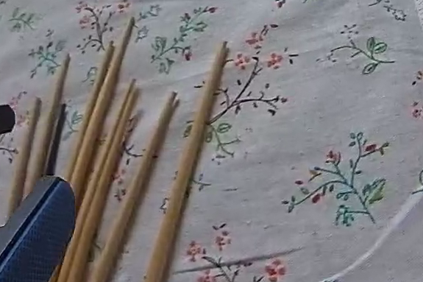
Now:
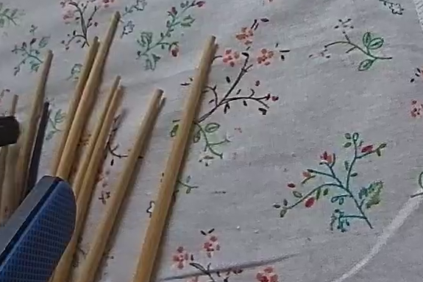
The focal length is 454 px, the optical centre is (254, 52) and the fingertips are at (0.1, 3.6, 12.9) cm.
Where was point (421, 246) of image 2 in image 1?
[422, 240]
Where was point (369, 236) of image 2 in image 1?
[372, 230]
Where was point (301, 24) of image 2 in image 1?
[309, 29]
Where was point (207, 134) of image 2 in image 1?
[219, 134]
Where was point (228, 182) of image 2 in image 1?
[239, 180]
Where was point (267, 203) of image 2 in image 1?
[276, 199]
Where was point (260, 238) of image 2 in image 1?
[269, 232]
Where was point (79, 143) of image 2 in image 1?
[95, 143]
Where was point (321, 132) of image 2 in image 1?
[328, 131]
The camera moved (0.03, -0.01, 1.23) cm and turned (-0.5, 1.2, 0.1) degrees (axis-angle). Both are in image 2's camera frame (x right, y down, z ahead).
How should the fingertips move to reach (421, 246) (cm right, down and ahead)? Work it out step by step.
In image 1: (422, 240)
Lens distortion: too large to triangulate
Estimated depth ≈ 17.5 cm
Right of the camera ≈ 7.2 cm
Down from the camera ≈ 8.4 cm
Offset = (right, down, depth) − fingertips = (7.2, 8.4, 17.5) − (0.1, 3.6, 12.9) = (7.1, 4.8, 4.6) cm
If I closed now, would that point be between the fingertips? no
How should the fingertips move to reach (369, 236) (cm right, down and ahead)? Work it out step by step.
In image 1: (372, 230)
Lens distortion: significant, but it mostly cancels in the depth
Corrected for the turn = (372, 230) rotated by (0.5, -1.2, -0.1) degrees = (362, 224)
Shift in y = 224 − 236 = -12 px
Pixels from centre = 224 − 52 = 172 px
Depth = (focal length × move down − pixels from centre × move ahead) ÷ shift = (454 × (-0.01) − 172 × 1.23) ÷ (-12) = (-4.54 − 211.56) ÷ (-12) = -216.1 ÷ (-12) = 18.0 cm
Right of the camera ≈ 5.0 cm
Down from the camera ≈ 8.0 cm
Offset = (right, down, depth) − fingertips = (5.0, 8.0, 18.0) − (0.1, 3.6, 12.9) = (4.9, 4.4, 5.1) cm
If I closed now, would that point be between the fingertips? no
